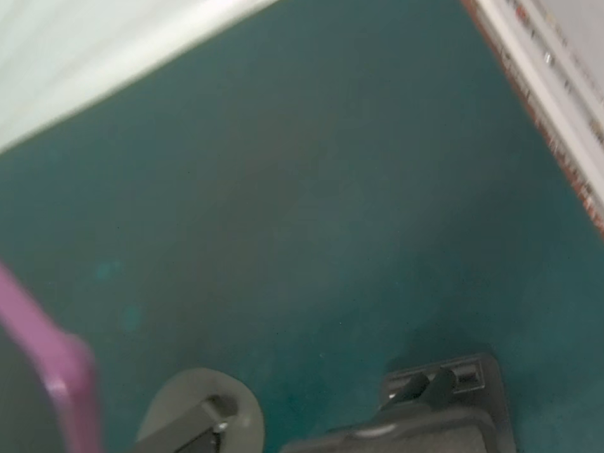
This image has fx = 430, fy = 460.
Quick one: point (84,381) nearer the lens than point (212,171)?
yep
Quick sanity check: point (454,314) more than 0.55 m out from the camera?
nope
What's the camera's distance to the tilted phone at (41,349)? (in meters) Digits only.
0.143
What's the depth of point (19,6) in this frame? (in meters) Digits only.
0.362
